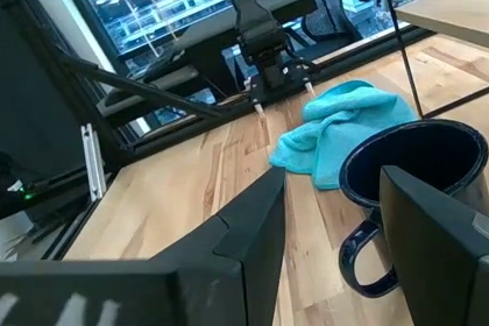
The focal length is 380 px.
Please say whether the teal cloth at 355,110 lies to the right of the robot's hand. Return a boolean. True
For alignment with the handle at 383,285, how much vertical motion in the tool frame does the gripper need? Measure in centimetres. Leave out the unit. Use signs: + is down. 14.6
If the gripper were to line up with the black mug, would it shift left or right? right
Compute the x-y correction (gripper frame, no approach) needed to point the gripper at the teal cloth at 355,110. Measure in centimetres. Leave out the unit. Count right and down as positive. 6.4, 12.1
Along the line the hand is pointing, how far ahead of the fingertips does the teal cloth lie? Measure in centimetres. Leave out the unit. 40.3
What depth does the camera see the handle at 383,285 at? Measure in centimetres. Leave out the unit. 26.1
